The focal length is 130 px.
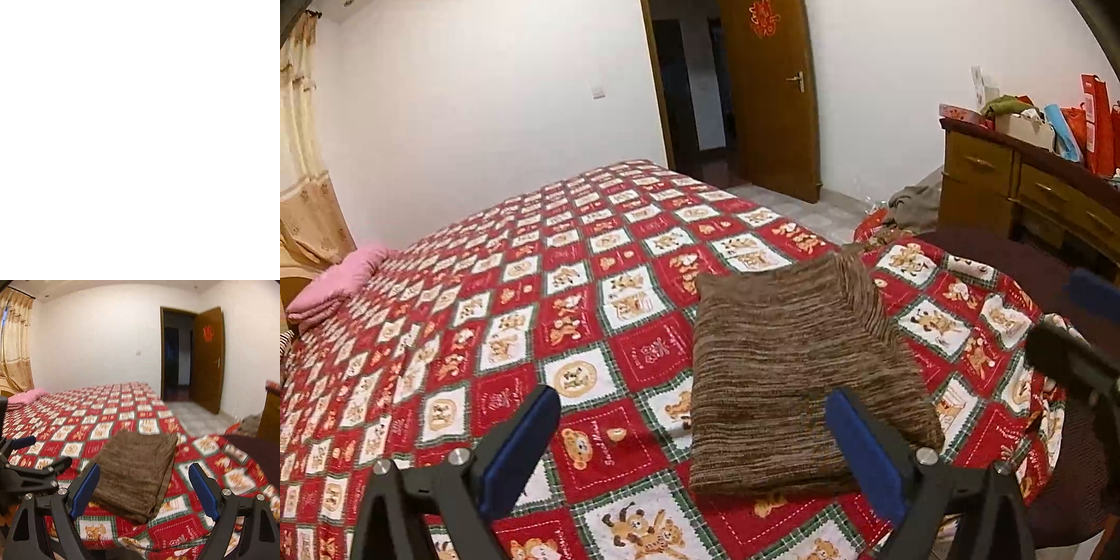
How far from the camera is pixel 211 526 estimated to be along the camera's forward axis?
0.506 ft

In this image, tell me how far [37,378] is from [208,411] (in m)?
3.425

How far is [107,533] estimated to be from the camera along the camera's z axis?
0.187m

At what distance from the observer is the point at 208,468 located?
0.311m

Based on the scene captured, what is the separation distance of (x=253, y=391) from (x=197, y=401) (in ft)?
5.042

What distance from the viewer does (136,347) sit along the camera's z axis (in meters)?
2.268

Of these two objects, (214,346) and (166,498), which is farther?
(214,346)

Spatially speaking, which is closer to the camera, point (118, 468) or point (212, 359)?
point (118, 468)

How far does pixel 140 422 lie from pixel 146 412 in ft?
0.436

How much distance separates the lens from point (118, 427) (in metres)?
0.571

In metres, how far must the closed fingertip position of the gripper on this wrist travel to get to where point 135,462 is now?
0.211

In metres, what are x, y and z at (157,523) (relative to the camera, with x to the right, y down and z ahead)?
(0.030, 0.184, 0.183)

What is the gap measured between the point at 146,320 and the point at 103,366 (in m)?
1.263

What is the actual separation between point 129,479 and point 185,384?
383.1cm

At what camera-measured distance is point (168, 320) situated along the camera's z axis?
8.517ft

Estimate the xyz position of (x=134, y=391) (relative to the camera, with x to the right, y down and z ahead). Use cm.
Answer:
(-5.1, -25.1, 116.0)

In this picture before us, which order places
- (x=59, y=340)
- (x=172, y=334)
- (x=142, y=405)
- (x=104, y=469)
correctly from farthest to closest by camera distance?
(x=172, y=334) → (x=59, y=340) → (x=142, y=405) → (x=104, y=469)

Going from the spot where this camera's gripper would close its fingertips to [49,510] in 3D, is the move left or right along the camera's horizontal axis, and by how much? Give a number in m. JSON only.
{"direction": "left", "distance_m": 0.066}

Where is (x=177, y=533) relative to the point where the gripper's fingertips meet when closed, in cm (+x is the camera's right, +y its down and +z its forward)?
(5.9, 14.4, 3.0)

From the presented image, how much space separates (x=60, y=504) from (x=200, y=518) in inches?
9.39

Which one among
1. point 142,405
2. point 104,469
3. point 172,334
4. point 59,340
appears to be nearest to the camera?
point 104,469

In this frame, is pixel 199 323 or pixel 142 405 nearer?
pixel 142 405

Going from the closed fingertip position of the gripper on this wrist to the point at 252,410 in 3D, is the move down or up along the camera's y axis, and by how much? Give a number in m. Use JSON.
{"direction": "up", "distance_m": 0.203}

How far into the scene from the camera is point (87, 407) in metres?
0.827

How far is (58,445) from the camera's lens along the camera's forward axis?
1.501 ft

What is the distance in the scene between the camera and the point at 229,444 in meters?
0.371

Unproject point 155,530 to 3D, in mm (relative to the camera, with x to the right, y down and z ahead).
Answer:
(27, 188, 169)
